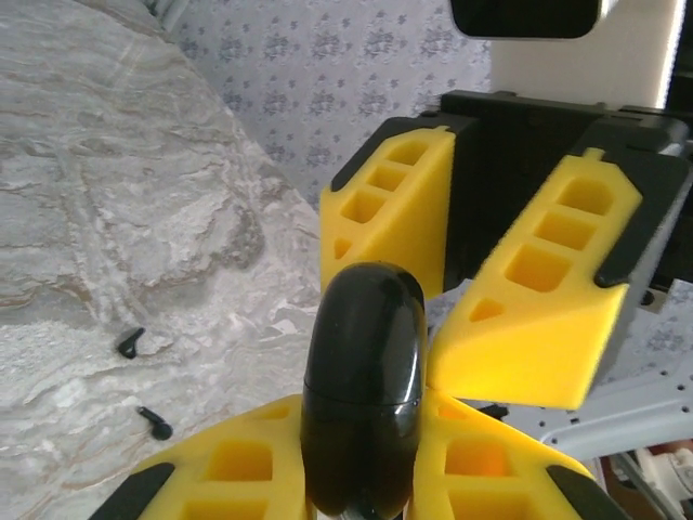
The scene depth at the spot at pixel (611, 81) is 5 inches.
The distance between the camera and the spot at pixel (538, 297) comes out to 3 inches.
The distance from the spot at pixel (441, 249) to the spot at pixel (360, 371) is 3 inches.
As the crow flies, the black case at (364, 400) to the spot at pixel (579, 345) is 2 inches.
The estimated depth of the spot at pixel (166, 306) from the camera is 16 inches.
